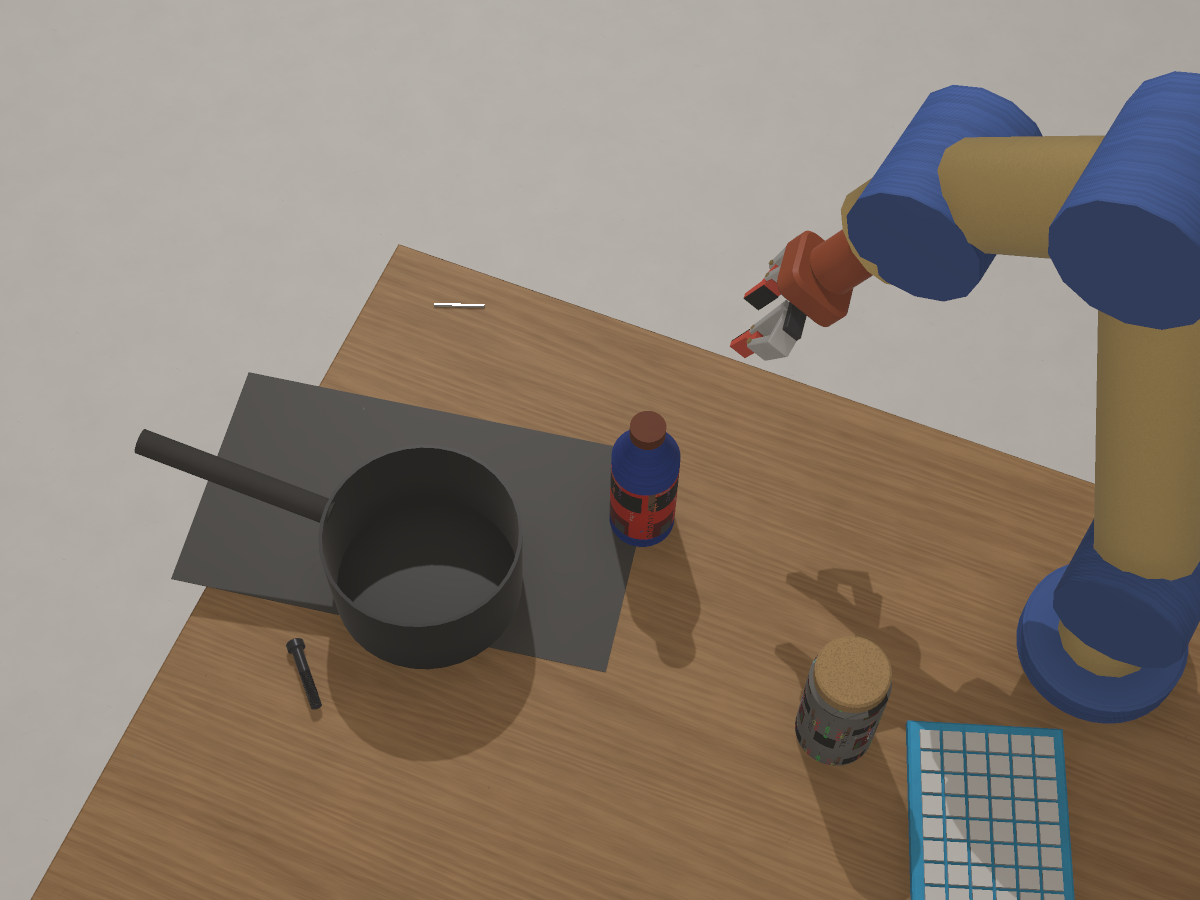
Measured from the camera, the jar seen at (x=843, y=700) is 1.44 m away.
In terms of distance to the camera, between the bolt seen at (x=304, y=671) and the spot at pixel (x=1087, y=380) the larger belongs to the spot at pixel (x=1087, y=380).
Of the pair the spot at pixel (x=1089, y=428) and the bottle seen at (x=644, y=481), the one farther out is the spot at pixel (x=1089, y=428).
